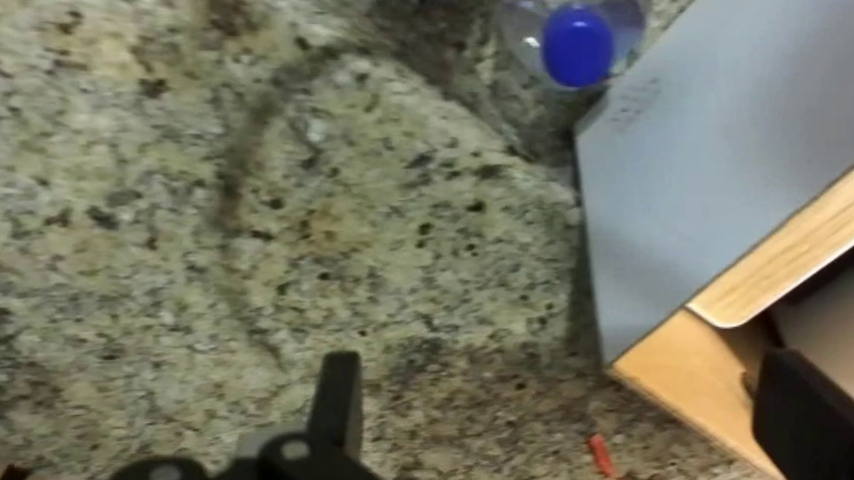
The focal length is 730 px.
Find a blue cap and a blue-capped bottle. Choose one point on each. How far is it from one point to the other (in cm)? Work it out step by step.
Blue cap: at (579, 49), depth: about 30.6 cm
Blue-capped bottle: at (575, 9), depth: about 30.7 cm
Gap across the image: about 1.7 cm
Depth gap = 30.7 - 30.6 = 0.1 cm
Total distance = sqrt(gap across the image^2 + depth gap^2) = sqrt(1.7^2 + 0.1^2) = 1.7 cm
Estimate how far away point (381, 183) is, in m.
0.425
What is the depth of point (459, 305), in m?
0.476
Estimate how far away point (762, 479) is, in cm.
54.9
